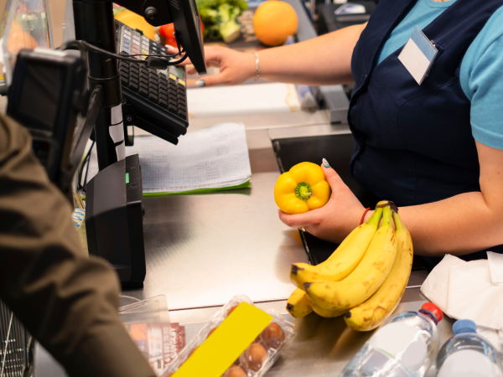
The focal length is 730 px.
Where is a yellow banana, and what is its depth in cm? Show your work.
Pixel: (387, 288)
Edges: (364, 330), (410, 234)
Apparent size = √((410 − 364)² + (330 − 234)²) = 106 px
True size ≈ 14.3 cm
Distance from the camera = focal length × true size ÷ apparent size = 730 × 14.3 ÷ 106 = 98.5 cm
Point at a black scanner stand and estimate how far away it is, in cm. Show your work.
Pixel: (117, 219)
Edges: (112, 164), (124, 286)
Apparent size = √((124 − 112)² + (286 − 164)²) = 123 px
True size ≈ 17.0 cm
Distance from the camera = focal length × true size ÷ apparent size = 730 × 17.0 ÷ 123 = 100.9 cm
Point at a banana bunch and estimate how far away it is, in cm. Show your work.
Pixel: (357, 274)
Edges: (297, 317), (407, 232)
Apparent size = √((407 − 297)² + (317 − 232)²) = 139 px
True size ≈ 18.8 cm
Distance from the camera = focal length × true size ÷ apparent size = 730 × 18.8 ÷ 139 = 98.7 cm
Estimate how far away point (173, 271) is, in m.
1.086
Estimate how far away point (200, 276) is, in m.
1.082
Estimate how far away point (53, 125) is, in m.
0.720
